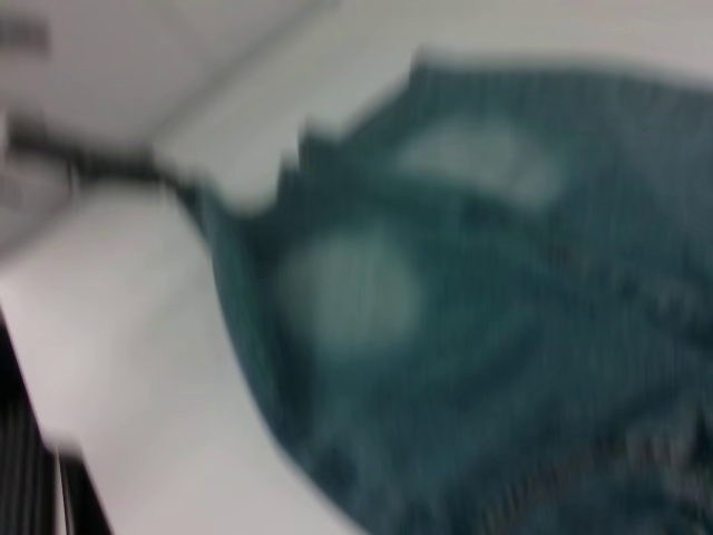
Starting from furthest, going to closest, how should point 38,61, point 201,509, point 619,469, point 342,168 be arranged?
point 38,61 > point 342,168 > point 201,509 > point 619,469

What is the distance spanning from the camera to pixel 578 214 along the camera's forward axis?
1.323 feet

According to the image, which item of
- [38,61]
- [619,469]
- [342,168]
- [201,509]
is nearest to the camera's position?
[619,469]

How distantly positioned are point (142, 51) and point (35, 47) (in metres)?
0.12

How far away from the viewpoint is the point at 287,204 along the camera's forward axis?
0.59m

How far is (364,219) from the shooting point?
51.1 centimetres

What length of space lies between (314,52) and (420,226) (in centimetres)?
44.2

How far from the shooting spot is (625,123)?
17.19 inches

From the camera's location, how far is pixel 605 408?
0.31 meters

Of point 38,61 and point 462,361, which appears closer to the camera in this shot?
point 462,361

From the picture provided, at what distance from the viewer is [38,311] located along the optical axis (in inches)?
27.10

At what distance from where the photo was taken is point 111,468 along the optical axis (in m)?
0.46

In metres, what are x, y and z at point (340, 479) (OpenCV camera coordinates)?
(-0.013, 0.112, 0.358)

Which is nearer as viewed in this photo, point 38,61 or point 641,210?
point 641,210

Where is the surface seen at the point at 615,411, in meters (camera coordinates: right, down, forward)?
(0.112, 0.064, 0.304)

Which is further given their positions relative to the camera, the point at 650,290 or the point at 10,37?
the point at 10,37

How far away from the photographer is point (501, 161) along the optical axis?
0.48 meters

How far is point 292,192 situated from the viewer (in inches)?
23.47

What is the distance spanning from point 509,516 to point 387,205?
10.52 inches

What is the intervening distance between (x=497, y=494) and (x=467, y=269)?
14.9 centimetres

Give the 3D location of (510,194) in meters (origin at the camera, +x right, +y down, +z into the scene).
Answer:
(0.097, -0.049, 0.447)

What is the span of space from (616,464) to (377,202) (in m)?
0.28

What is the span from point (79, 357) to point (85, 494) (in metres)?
0.15
